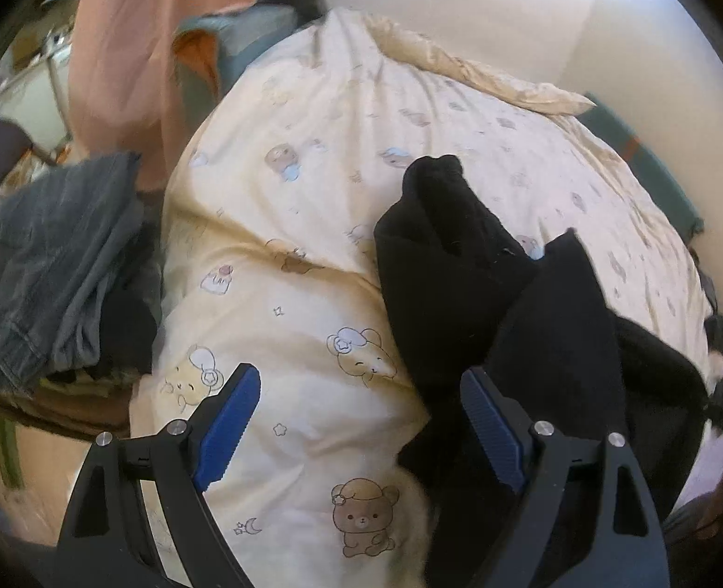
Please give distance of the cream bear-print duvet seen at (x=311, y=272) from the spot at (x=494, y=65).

173.3 cm

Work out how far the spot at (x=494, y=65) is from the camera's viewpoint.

110.8 cm

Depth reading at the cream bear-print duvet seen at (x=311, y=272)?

26.4 cm

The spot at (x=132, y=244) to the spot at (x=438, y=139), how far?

49.8 cm

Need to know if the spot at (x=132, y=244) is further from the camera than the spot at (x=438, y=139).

no

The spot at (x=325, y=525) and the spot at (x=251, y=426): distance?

9.7 cm

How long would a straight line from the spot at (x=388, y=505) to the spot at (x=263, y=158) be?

37.7 cm

